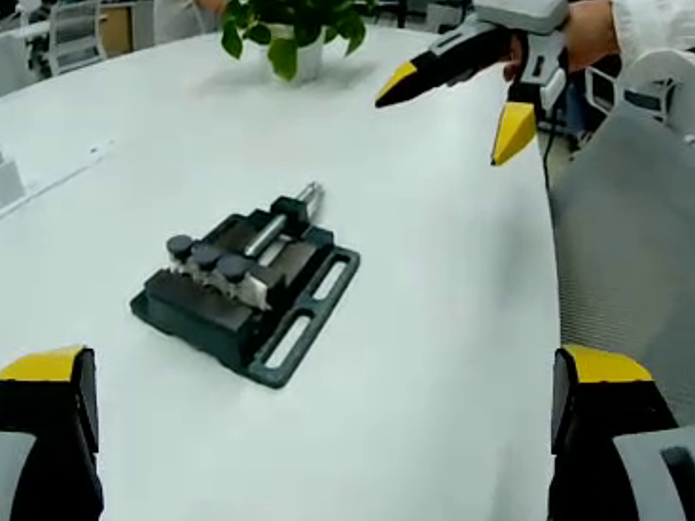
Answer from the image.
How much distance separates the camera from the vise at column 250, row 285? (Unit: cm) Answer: about 25.8 centimeters
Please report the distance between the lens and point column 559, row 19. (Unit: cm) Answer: about 24.6 centimeters
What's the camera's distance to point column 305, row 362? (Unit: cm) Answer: about 26.8 centimeters
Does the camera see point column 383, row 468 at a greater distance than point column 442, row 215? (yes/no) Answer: no
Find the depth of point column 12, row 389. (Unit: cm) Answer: about 6.7 centimeters
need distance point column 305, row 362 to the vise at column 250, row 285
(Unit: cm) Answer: about 6.5 centimeters
